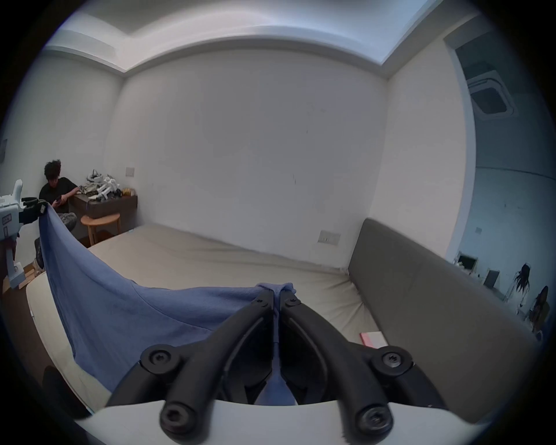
In the real scene, pixel (379, 184) and pixel (190, 108) are separated by 177.2 centimetres, point to point.
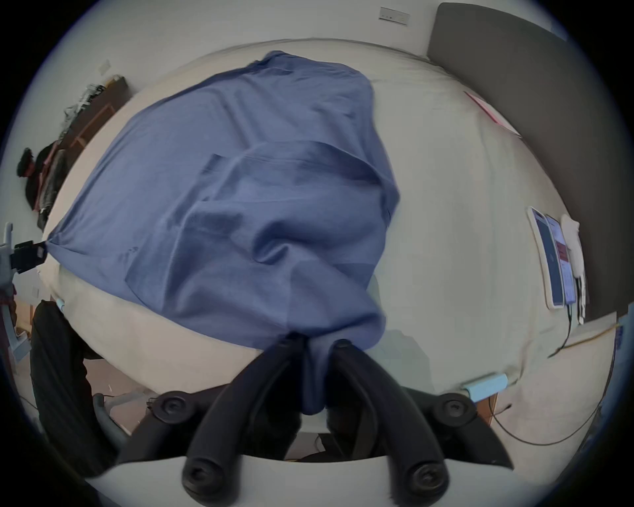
In the real scene, pixel (300, 130) and pixel (390, 113) are separated by 13.1 centimetres, point to point.
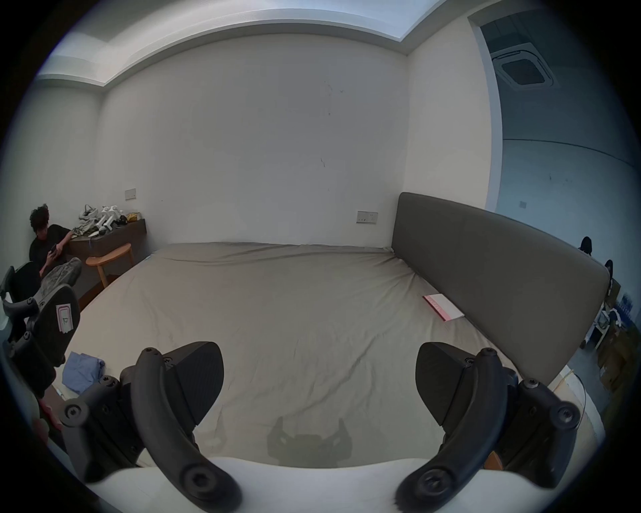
In the real scene, pixel (313, 277) and pixel (291, 381) are separated by 63.2 centimetres, point to point.
